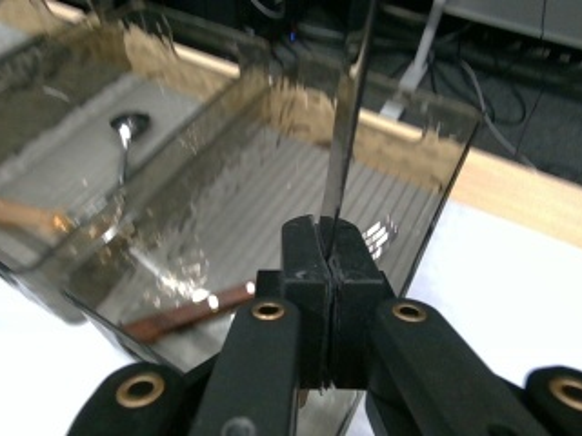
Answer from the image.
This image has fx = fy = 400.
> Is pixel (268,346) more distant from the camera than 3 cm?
Yep.
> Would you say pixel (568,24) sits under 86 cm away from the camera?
Nope.
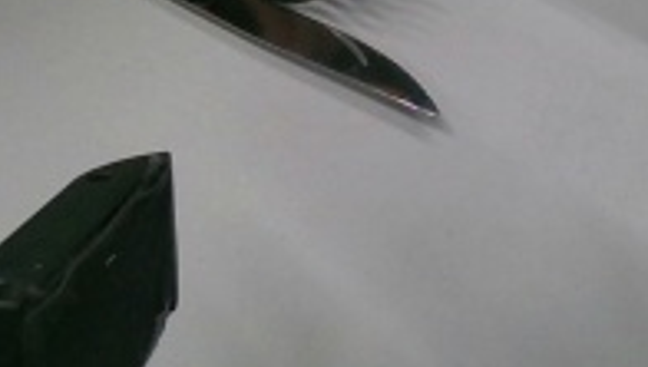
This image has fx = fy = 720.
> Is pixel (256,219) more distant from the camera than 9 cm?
Yep.
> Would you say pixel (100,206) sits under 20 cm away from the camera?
Yep.
